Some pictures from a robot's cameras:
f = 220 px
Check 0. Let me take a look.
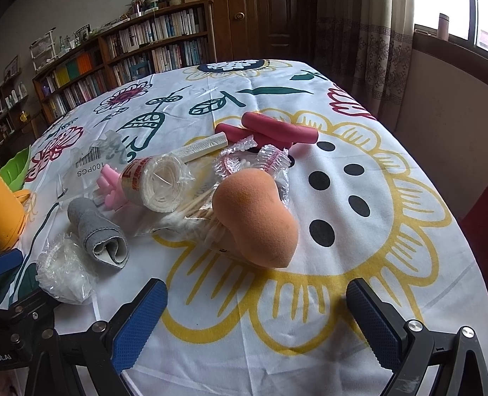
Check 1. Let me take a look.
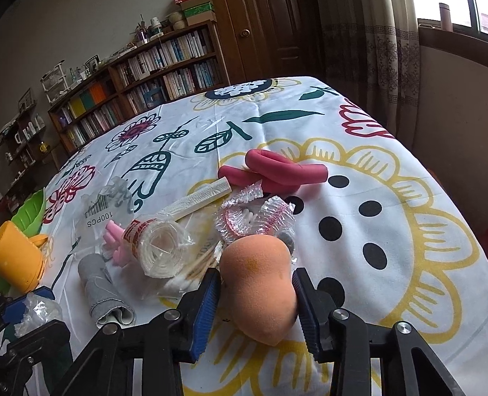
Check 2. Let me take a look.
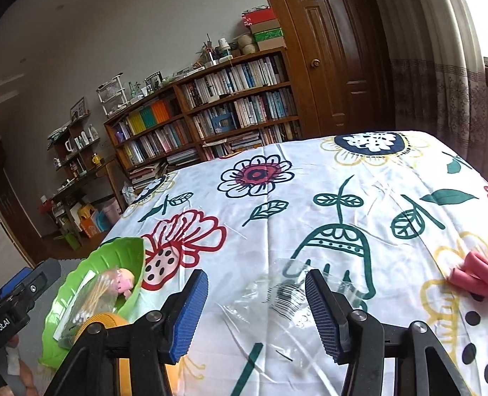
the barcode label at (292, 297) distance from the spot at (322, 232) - 91 mm
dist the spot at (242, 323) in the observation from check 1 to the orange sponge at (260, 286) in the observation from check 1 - 20 mm
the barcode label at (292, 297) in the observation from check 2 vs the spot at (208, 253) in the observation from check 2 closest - The barcode label at (292, 297) in the observation from check 2
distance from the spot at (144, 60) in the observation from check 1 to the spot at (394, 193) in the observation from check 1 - 1765 mm
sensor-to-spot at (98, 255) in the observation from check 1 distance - 163 mm
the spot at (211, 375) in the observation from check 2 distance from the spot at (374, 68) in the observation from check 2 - 1955 mm
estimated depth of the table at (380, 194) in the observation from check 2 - 260 mm
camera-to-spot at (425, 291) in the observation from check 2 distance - 134 mm
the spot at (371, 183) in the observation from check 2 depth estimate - 287 mm
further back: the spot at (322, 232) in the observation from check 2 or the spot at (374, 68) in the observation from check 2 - The spot at (374, 68) in the observation from check 2
